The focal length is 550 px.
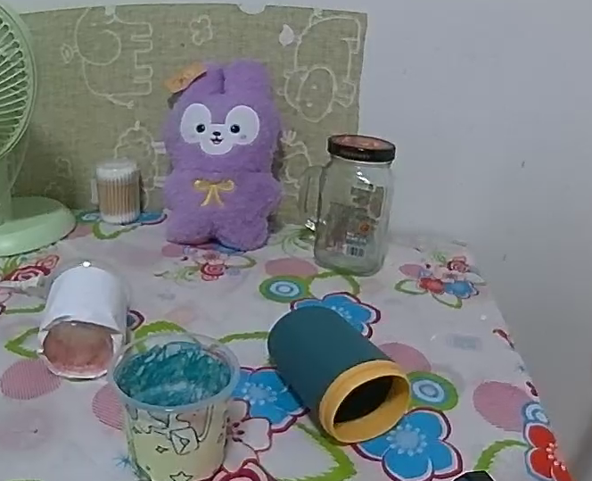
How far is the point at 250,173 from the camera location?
63.2 centimetres

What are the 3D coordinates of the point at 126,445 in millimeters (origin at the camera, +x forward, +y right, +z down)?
(334, -112, 136)

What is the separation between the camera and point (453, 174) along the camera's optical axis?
28.23 inches

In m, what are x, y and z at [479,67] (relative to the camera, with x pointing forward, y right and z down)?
(0.663, 0.241, -0.228)

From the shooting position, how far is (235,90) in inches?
25.47

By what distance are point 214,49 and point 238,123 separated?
121 mm

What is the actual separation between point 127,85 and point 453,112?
16.77 inches

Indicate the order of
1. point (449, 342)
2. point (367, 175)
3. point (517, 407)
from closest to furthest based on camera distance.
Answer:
point (517, 407), point (449, 342), point (367, 175)

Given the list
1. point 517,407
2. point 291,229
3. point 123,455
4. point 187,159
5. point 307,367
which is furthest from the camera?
point 291,229

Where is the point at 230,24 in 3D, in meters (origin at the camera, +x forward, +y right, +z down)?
(0.658, -0.075, -0.276)

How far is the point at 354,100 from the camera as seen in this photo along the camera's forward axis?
68.9 cm

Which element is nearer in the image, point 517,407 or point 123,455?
point 123,455

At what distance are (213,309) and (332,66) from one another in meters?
0.35

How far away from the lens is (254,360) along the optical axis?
1.457 ft

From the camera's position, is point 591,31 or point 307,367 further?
point 591,31

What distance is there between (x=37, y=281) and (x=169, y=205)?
0.20 meters

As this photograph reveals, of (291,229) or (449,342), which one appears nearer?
(449,342)

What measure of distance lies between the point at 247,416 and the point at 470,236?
0.48m

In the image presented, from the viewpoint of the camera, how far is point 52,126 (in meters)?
0.71

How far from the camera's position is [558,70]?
65.6 centimetres

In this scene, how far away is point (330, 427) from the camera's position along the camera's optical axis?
34.2 centimetres

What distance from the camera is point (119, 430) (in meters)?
0.35

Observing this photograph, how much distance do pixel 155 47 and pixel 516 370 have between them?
56.5cm
